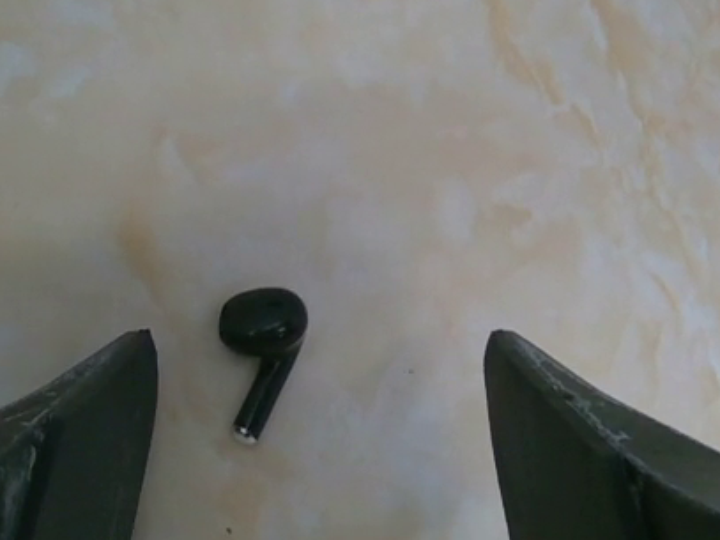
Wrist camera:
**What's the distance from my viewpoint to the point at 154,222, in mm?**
160

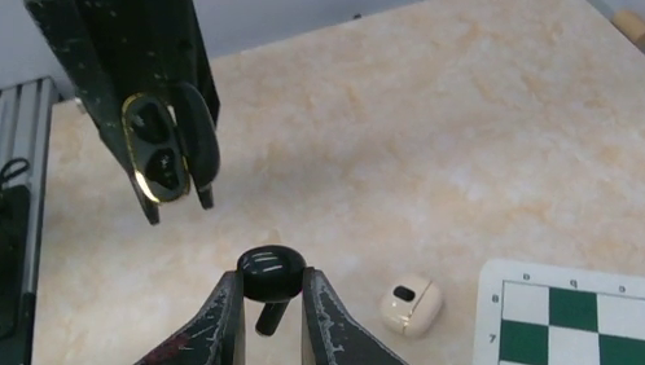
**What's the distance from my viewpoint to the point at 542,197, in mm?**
547

